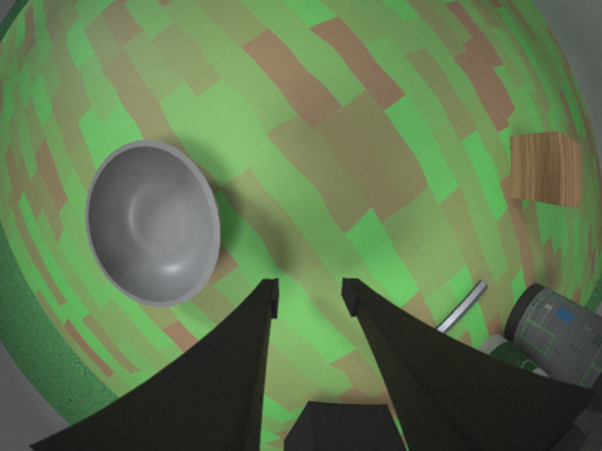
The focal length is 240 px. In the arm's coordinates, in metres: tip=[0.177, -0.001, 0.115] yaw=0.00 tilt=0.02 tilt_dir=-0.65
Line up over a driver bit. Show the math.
Driver bit: at (463, 307)
Where the gripper would land: (307, 272)
Error right in the image ≈ 0.112 m
Error up in the image ≈ -0.031 m
Image right, in the arm's axes = (cos(yaw), sin(yaw)) = (cos(0.00), sin(0.00)) = (1.000, 0.000)
Image up, in the arm's axes = (-sin(yaw), cos(yaw)) = (0.000, 1.000)
Move = error right × image right + error up × image up = 0.112 × (1.000, 0.000) + (-0.031) × (0.000, 1.000) = (0.112, -0.031) m
Target = tip + move = (0.177, -0.001) + (0.112, -0.031) = (0.289, -0.032) m
Length of the move = √(0.112² + (-0.031)²) = 0.116 m
Lined up before the move (within 0.02 m)? 0.116 ≥ 0.02, so no
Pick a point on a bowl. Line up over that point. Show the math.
Bowl: at (153, 224)
Where the gripper would land: (307, 272)
Error right in the image ≈ -0.086 m
Error up in the image ≈ 0.027 m
Image right, in the arm's axes = (cos(yaw), sin(yaw)) = (cos(0.00), sin(0.00)) = (1.000, 0.000)
Image up, in the arm's axes = (-sin(yaw), cos(yaw)) = (0.000, 1.000)
Move = error right × image right + error up × image up = -0.086 × (1.000, 0.000) + 0.027 × (0.000, 1.000) = (-0.086, 0.027) m
Target = tip + move = (0.177, -0.001) + (-0.086, 0.027) = (0.091, 0.026) m
Length of the move = √((-0.086)² + 0.027²) = 0.090 m
Lined up before the move (within 0.02 m)? 0.090 ≥ 0.02, so no
